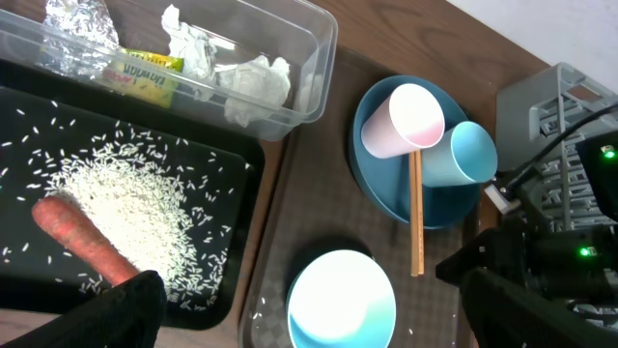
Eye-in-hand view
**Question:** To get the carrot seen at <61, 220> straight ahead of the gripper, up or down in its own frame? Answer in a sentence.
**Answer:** In the gripper's own frame, pointing straight at the carrot seen at <61, 220> requires the gripper to move down.

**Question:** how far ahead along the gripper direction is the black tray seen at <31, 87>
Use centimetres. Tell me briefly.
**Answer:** Approximately 22.7 cm.

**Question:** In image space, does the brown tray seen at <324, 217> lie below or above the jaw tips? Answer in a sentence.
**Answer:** In the picture, the brown tray seen at <324, 217> is above the jaw tips.

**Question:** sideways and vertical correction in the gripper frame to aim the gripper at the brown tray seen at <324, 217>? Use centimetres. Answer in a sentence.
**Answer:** It's 1.7 cm right and 14.1 cm down in the gripper's frame.

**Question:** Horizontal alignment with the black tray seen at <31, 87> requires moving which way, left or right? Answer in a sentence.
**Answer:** For the black tray seen at <31, 87>, it's left.

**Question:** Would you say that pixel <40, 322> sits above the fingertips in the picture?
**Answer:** No.

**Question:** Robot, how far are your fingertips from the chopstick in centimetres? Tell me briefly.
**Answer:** roughly 33.3 cm

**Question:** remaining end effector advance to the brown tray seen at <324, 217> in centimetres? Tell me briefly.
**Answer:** 24.6 cm ahead.

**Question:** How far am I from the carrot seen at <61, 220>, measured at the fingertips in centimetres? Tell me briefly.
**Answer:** 26.7 cm from the fingertips.

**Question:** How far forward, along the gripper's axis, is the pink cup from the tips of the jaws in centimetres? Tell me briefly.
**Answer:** 27.3 cm or so.

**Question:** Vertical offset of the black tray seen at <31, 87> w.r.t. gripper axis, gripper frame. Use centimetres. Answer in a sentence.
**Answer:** Moving 1.7 cm up aligns it.

